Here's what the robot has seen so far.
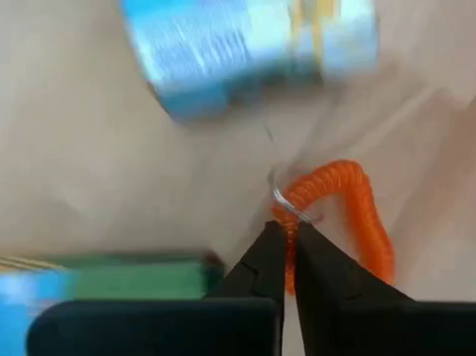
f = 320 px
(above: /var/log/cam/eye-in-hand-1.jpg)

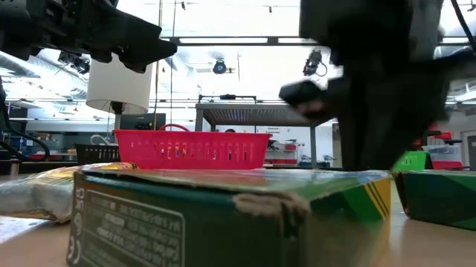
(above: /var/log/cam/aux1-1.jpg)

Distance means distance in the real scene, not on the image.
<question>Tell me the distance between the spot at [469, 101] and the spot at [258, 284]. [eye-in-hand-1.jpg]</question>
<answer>Approx. 11.7 cm</answer>
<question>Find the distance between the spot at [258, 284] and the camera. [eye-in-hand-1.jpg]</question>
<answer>Approx. 6.4 cm</answer>
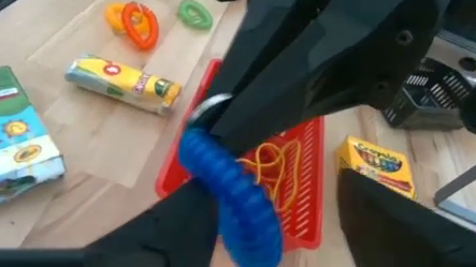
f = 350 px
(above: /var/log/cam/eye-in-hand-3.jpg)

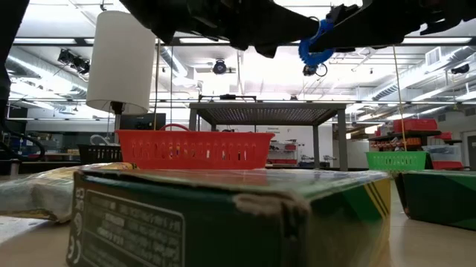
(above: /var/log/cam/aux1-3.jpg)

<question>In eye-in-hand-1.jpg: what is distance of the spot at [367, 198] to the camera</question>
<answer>Approx. 11.4 cm</answer>
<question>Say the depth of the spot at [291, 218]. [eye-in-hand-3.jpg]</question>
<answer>Approx. 27.7 cm</answer>
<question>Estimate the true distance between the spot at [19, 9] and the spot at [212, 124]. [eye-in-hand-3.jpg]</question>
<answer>Approx. 36.2 cm</answer>
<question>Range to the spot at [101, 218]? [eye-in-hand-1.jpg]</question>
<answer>Approx. 12.4 cm</answer>
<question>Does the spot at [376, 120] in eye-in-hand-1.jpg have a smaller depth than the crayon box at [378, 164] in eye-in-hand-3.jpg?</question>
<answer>Yep</answer>
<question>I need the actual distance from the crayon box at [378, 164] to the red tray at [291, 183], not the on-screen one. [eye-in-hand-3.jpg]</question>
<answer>Approx. 10.8 cm</answer>
